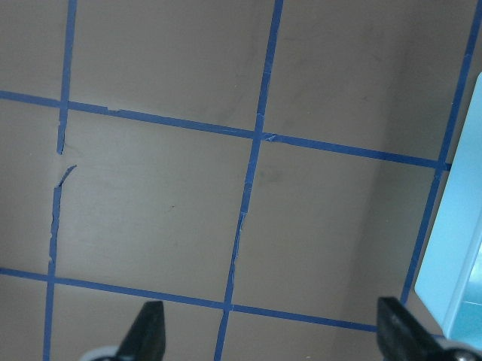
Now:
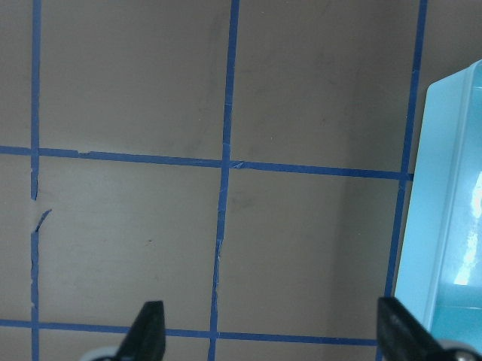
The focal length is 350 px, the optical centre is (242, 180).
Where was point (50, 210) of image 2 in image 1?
[74, 166]
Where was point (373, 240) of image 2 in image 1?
[400, 228]
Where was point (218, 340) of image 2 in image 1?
[231, 312]
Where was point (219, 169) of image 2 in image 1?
[250, 140]
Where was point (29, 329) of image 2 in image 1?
[45, 282]
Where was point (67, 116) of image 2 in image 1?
[99, 71]
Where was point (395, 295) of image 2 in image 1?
[414, 287]
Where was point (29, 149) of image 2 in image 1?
[59, 101]
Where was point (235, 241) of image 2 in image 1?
[259, 215]
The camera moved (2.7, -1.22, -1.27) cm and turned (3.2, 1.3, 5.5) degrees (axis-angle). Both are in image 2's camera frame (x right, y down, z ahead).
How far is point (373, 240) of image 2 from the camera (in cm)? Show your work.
Match in image 1: (400, 228)
Lens distortion: small
With the camera's turn undone = (400, 228) rotated by (-3.2, -1.3, -5.5) degrees = (397, 232)
Disparity in x = 397 - 373 = 24 px
Pixels from centre = 397 - 242 = 155 px
Depth = (focal length × move right - pixels from centre × move ahead) / disparity = (350 × 2.7 - 155 × (-1.27)) / 24 = (945 - (-196.85)) / 24 = 1141.85 / 24 = 47.6 cm
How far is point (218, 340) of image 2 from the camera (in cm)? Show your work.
Match in image 1: (231, 312)
Lens distortion: small
With the camera's turn undone = (231, 312) rotated by (-3.2, -1.3, -5.5) degrees = (237, 336)
Disparity in x = 237 - 218 = 19 px
Pixels from centre = 237 - 242 = -5 px
Depth = (focal length × move right - pixels from centre × move ahead) / disparity = (350 × 2.7 - (-5) × (-1.27)) / 19 = (945 - 6.35) / 19 = 938.65 / 19 = 49.4 cm
